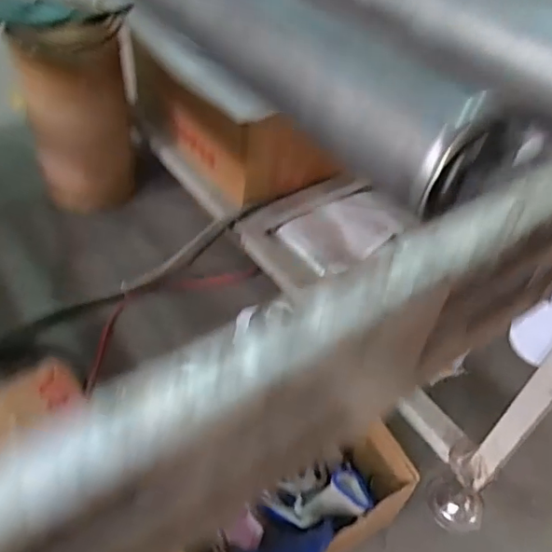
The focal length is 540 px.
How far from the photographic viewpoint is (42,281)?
1008 millimetres

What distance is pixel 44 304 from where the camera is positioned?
0.986 meters

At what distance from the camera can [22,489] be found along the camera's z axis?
0.100m

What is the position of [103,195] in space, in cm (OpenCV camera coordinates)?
(-35.9, -16.8, 111.1)

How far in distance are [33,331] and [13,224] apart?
0.812 feet

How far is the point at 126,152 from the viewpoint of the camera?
41.96 inches

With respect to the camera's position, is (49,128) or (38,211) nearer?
(49,128)

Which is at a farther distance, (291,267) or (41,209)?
(41,209)

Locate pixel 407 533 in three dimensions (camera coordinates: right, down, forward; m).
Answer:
(0.189, 0.372, 0.792)

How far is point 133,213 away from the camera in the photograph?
1156 millimetres

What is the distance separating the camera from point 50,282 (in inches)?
39.81

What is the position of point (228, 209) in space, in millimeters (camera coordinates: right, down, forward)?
(-92, -130, 1050)

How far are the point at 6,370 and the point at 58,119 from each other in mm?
462

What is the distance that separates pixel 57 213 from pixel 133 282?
0.264 meters

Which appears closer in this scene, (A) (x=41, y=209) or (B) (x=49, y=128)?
(B) (x=49, y=128)

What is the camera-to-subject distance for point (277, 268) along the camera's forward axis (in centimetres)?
99.8

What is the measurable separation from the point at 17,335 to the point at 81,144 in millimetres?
378

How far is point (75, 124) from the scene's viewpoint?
1000 mm

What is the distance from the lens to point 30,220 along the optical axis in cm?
107.2

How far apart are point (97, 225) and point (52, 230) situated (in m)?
0.087

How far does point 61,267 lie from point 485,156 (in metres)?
0.961
